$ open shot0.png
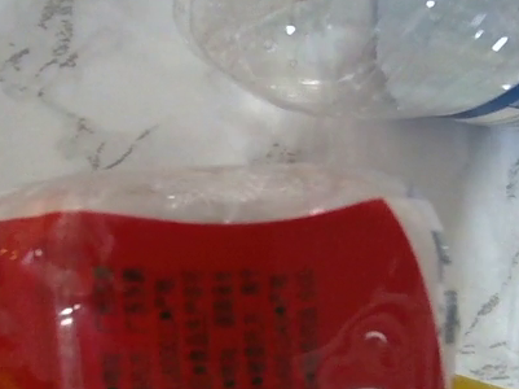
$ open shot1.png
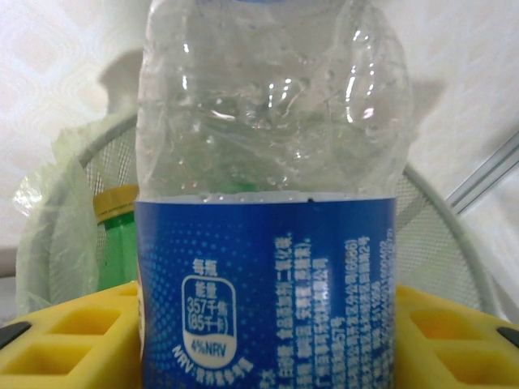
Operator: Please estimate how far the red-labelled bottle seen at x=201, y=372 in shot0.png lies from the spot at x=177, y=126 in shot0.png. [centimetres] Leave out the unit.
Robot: 5.8
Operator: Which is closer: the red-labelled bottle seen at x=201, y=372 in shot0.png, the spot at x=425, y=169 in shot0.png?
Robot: red-labelled bottle seen at x=201, y=372 in shot0.png
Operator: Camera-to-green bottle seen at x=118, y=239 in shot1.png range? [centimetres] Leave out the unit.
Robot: 18.8
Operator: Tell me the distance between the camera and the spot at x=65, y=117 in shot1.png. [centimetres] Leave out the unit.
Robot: 25.9
